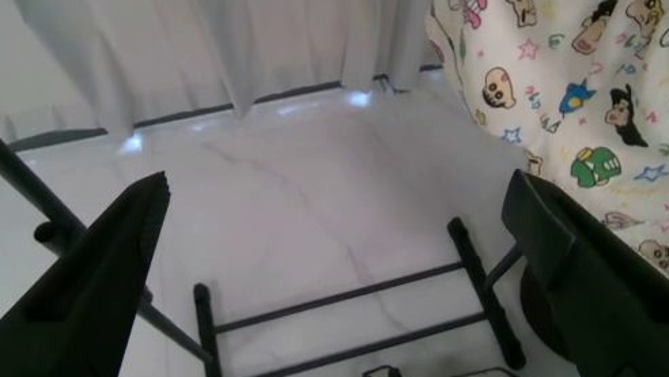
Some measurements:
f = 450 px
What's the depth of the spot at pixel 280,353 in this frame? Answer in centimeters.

Approximately 106.0 cm.

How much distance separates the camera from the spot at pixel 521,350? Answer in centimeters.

Looks like 106.9 cm.

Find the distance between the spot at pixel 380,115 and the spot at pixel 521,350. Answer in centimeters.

Estimated: 79.2 cm.

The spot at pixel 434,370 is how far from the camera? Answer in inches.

That's 41.4 in.

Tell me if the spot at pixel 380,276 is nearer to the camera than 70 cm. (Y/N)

N

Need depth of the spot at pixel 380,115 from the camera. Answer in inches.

Maybe 57.3 in.

